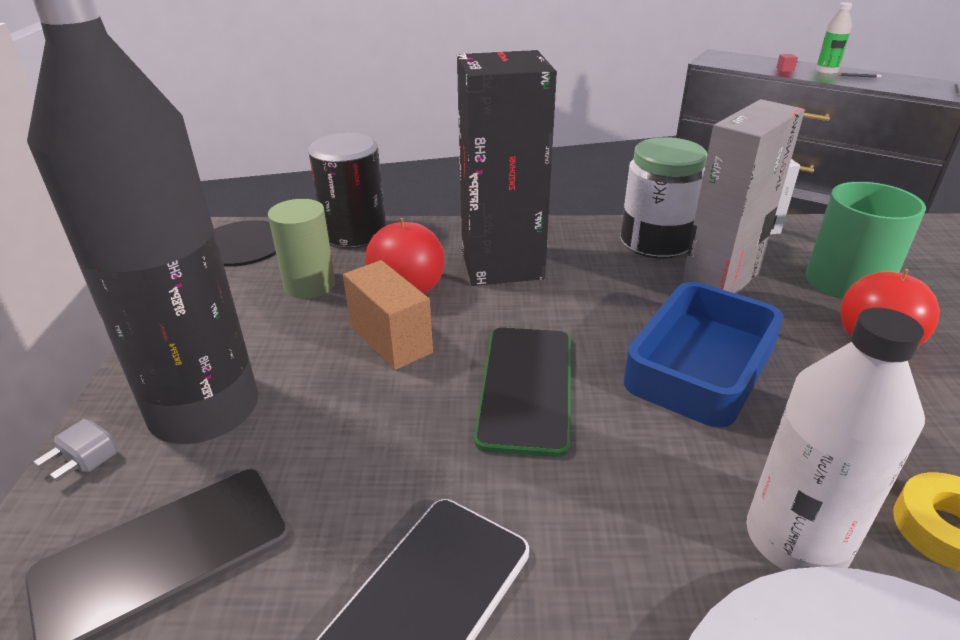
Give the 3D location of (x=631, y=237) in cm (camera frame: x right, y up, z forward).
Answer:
(16.6, 9.0, 72.9)

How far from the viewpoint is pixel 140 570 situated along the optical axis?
16.32 inches

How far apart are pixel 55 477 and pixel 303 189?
276.0 centimetres

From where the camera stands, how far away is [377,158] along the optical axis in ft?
2.361

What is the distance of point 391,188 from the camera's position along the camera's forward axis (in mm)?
3085

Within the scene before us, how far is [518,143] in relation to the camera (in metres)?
0.606

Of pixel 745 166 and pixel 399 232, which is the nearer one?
pixel 745 166

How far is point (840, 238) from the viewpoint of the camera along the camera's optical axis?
0.639 meters

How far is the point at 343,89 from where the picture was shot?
3.076 metres

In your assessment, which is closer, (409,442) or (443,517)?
(443,517)

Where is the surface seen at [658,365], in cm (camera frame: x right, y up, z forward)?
(14.2, -3.6, 52.9)

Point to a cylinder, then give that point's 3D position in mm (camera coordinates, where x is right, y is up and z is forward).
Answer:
(302, 247), at (-170, 70, 639)

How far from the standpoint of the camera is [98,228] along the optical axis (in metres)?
0.403

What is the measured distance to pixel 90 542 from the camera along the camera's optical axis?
43.1cm

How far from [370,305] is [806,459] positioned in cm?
35.2

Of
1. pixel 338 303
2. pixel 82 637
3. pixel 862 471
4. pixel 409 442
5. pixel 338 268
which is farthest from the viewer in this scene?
pixel 338 268

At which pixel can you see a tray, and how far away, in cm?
(703, 350), 59.5 cm

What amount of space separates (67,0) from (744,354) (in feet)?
1.803

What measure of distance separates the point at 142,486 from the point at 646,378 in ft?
1.270
